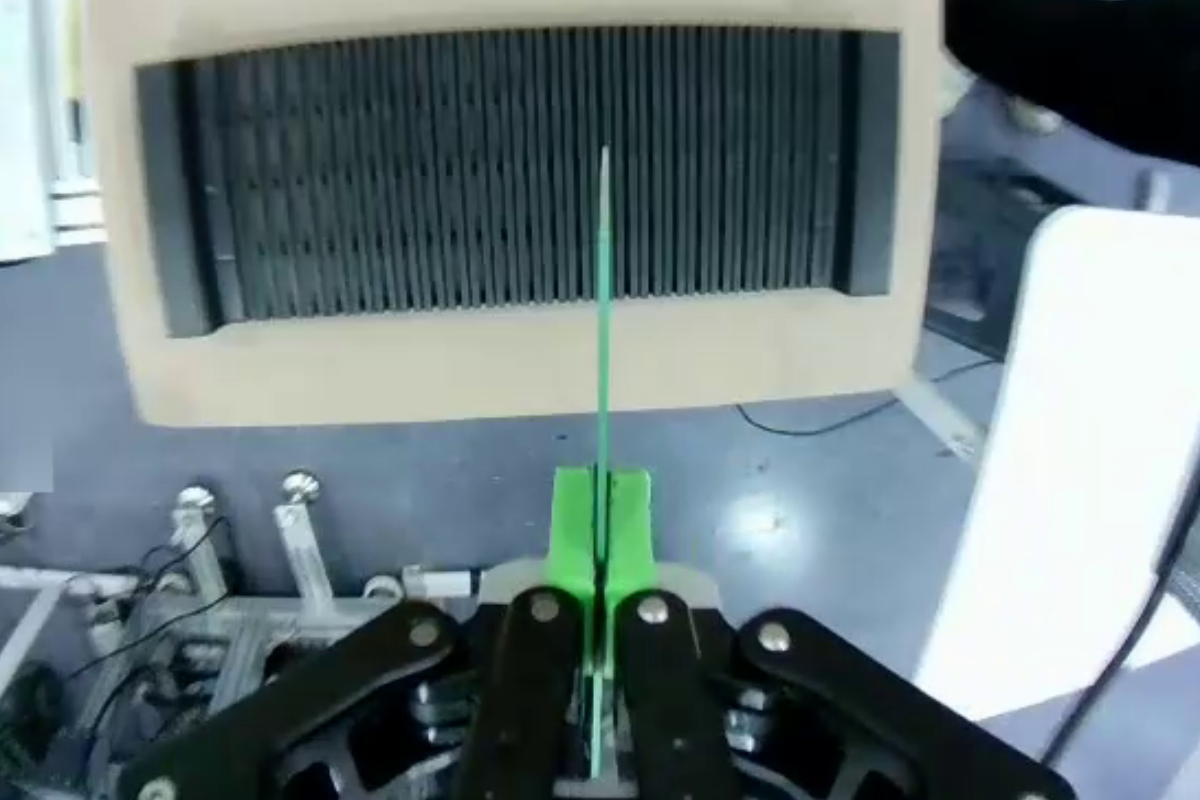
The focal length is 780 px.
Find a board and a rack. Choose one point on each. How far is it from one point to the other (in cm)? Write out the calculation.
Board: at (642, 172), depth ≈ 49.2 cm
Rack: at (324, 174), depth ≈ 47.2 cm
Offset in the image plane ≈ 20.1 cm
Depth offset = 49.2 - 47.2 = 2.0 cm
Distance = sqrt(offset in the image plane^2 + depth offset^2) = sqrt(20.1^2 + 2.0^2) = 20.2 cm
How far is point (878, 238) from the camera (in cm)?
49.9
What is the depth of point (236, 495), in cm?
155.3
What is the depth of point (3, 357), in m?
1.40
